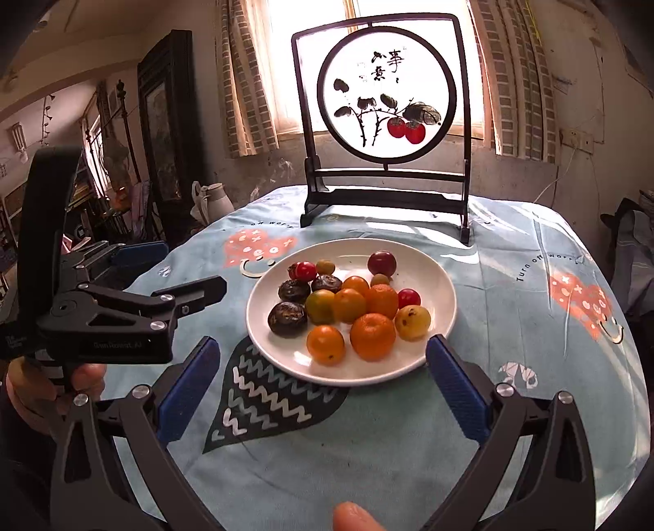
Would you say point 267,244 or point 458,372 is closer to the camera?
point 458,372

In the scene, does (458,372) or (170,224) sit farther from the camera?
(170,224)

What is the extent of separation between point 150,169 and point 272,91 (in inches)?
46.81

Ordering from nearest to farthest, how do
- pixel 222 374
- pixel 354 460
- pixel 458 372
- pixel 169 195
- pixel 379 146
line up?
1. pixel 458 372
2. pixel 354 460
3. pixel 222 374
4. pixel 379 146
5. pixel 169 195

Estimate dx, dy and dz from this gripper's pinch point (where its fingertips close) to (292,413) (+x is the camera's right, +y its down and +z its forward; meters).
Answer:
(-0.032, 0.105, 0.083)

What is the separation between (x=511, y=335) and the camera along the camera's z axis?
22.2 cm

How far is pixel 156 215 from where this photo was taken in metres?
1.788

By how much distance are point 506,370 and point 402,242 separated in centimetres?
28.9

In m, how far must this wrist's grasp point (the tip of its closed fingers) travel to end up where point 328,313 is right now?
0.152

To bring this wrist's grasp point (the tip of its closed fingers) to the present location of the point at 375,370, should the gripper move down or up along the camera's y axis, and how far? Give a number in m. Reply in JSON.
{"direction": "down", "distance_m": 0.065}

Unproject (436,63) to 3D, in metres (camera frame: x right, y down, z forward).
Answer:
(0.198, -0.357, 0.300)

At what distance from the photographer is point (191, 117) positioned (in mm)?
1261

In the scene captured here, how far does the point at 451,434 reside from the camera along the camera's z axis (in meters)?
0.160

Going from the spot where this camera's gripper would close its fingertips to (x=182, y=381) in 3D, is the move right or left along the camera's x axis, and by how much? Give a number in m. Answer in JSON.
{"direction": "left", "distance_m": 0.053}

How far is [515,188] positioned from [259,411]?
119.9 centimetres

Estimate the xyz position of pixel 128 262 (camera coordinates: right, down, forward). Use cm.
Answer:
(-17.5, -0.4, 17.5)

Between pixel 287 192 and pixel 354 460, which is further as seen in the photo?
pixel 287 192

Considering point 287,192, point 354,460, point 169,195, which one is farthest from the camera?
point 169,195

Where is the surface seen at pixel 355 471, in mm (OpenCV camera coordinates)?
(26, 168, 154)

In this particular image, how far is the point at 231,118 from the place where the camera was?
3.335 feet

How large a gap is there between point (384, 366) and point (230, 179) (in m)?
1.545

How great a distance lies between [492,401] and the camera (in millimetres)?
60

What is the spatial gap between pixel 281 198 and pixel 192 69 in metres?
1.374

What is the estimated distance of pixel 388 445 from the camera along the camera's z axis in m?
0.168

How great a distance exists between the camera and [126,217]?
2330 mm

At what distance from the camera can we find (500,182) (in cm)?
85.6

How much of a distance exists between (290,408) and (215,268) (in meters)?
0.308
